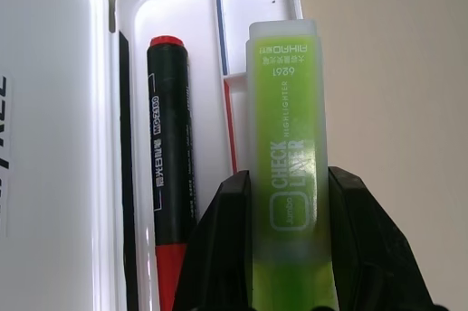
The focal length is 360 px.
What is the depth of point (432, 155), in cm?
15.4
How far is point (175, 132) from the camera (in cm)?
15.3
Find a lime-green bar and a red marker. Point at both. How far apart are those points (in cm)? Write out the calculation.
Lime-green bar: pixel (285, 104), depth ≈ 10.8 cm
Red marker: pixel (170, 212), depth ≈ 14.5 cm
Difference in the image plane ≈ 5.8 cm
Depth difference = 14.5 - 10.8 = 3.7 cm
Straight-line distance = √(difference in the image plane² + depth difference²) = √(5.8² + 3.7²) = 6.9 cm
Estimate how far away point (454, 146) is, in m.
0.154
